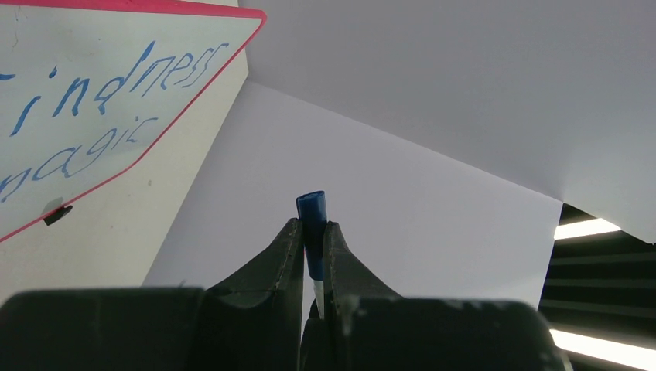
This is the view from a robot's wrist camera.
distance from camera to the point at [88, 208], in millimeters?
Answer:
I'd estimate 440 mm.
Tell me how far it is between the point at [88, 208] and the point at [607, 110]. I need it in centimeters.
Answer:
Approximately 85.2 cm.
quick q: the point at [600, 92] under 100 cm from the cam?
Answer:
yes
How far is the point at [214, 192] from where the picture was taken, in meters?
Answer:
Maybe 0.807 m.
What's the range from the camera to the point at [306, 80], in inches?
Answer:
Looks like 32.7 in.
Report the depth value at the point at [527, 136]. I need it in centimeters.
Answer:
Its depth is about 73.1 cm.
